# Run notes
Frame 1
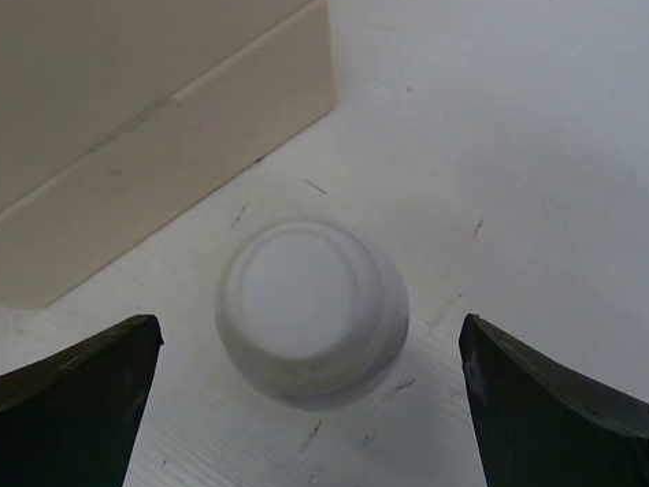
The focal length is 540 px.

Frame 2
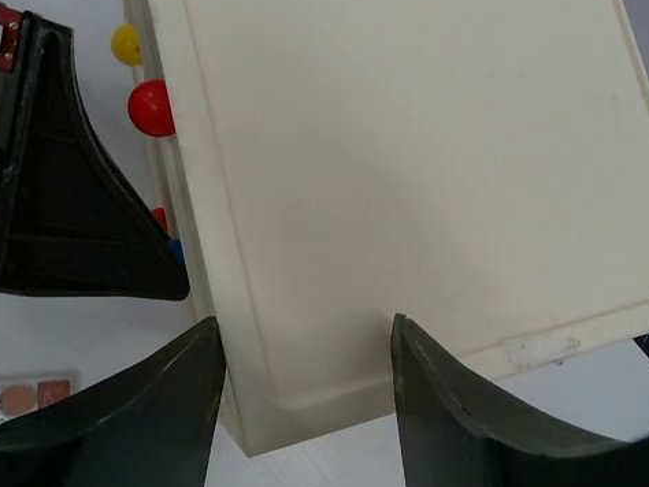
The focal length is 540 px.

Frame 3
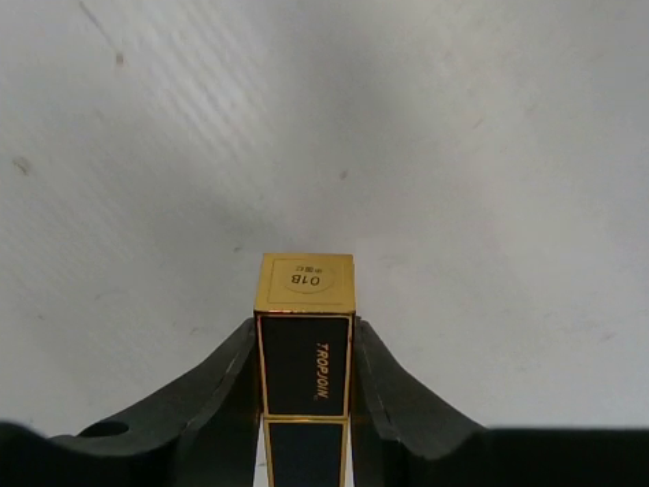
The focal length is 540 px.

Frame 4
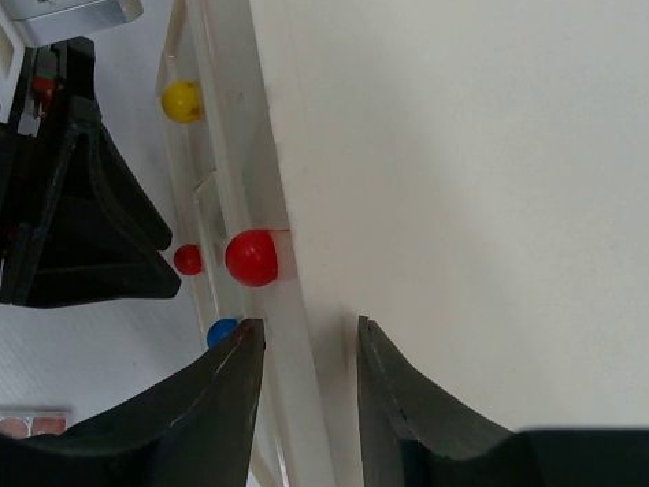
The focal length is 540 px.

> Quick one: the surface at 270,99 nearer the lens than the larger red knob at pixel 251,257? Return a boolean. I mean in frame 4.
True
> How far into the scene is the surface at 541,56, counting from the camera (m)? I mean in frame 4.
0.180 m
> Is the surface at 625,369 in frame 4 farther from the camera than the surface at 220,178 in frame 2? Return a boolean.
True
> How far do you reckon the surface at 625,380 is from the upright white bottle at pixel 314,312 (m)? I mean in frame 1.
0.196 m
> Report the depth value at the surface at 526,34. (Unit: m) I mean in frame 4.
0.177 m
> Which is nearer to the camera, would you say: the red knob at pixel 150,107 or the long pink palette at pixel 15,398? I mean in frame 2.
The red knob
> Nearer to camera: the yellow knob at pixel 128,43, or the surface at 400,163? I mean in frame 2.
The surface at 400,163
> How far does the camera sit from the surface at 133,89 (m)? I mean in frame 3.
0.171 m
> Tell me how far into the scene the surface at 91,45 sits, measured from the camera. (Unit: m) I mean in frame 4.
0.254 m
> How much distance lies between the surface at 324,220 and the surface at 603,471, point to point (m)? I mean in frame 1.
0.186 m
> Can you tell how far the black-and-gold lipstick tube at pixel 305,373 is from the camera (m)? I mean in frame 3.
0.122 m
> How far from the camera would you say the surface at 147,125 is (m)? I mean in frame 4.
0.357 m
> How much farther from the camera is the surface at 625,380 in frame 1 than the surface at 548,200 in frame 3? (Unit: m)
0.039 m
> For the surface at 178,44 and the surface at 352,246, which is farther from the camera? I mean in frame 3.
The surface at 352,246
